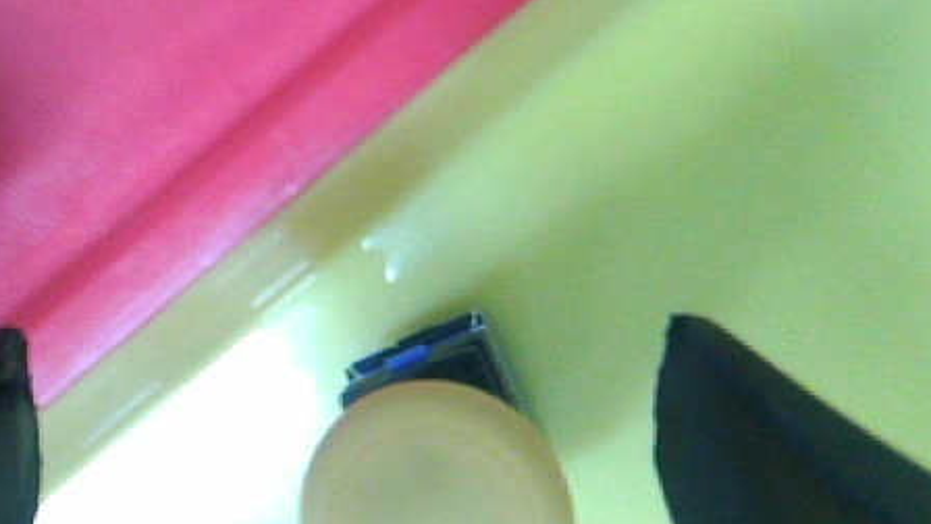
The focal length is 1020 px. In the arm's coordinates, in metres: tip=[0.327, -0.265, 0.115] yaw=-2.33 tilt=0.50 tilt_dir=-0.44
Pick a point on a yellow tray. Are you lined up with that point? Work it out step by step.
Yellow tray: at (745, 123)
Going straight down, the gripper lands at: (445, 328)
Error right in the picture ≈ 0.063 m
Error up in the picture ≈ 0.040 m
Picture right, in the arm's axes = (cos(yaw), sin(yaw)) = (cos(-2.33), sin(-2.33)) = (-0.688, -0.725)
Picture up, in the arm's axes = (-sin(yaw), cos(yaw)) = (0.725, -0.688)
Move = error right × picture right + error up × picture up = 0.063 × (-0.688, -0.725) + 0.040 × (0.725, -0.688) = (-0.014, -0.073) m
Goal = tip + move = (0.327, -0.265) + (-0.014, -0.073) = (0.313, -0.338) m
Distance to move = √((-0.014)² + (-0.073)²) = 0.074 m
Lined up (within 0.02 m)? 0.074 ≥ 0.02, so no
